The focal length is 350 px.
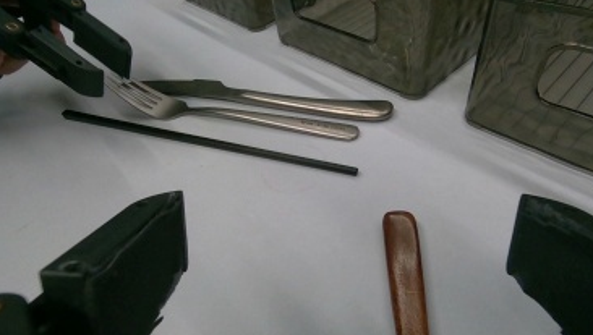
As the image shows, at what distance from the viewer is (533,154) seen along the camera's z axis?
185 millimetres

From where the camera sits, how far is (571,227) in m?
0.07

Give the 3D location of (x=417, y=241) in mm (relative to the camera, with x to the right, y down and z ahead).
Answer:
(54, 34, 156)

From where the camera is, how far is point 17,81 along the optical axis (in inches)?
13.63

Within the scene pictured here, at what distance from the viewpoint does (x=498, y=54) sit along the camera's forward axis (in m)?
0.17

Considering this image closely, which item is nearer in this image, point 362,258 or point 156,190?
point 362,258

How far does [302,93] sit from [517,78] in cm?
13.8

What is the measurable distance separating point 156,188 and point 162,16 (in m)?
0.27

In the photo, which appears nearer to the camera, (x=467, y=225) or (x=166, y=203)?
(x=166, y=203)

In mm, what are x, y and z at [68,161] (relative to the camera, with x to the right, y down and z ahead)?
(-157, -4, 249)

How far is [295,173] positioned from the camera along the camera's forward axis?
20.5cm

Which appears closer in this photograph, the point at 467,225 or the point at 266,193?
the point at 467,225

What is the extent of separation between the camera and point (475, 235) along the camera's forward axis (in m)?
0.16

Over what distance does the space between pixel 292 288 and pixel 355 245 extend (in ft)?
0.12

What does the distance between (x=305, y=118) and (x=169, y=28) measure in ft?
0.77

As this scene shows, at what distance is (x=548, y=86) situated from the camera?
0.22m

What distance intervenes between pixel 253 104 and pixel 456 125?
0.451 ft

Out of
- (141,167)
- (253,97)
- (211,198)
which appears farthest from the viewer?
(253,97)

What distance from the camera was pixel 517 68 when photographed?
0.559 ft

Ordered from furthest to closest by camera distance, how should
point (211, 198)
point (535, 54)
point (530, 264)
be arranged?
point (211, 198)
point (535, 54)
point (530, 264)

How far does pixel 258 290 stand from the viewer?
0.16 meters

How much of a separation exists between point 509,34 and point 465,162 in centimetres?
6.6

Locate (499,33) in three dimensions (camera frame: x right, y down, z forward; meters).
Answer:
(0.098, -0.065, 0.167)
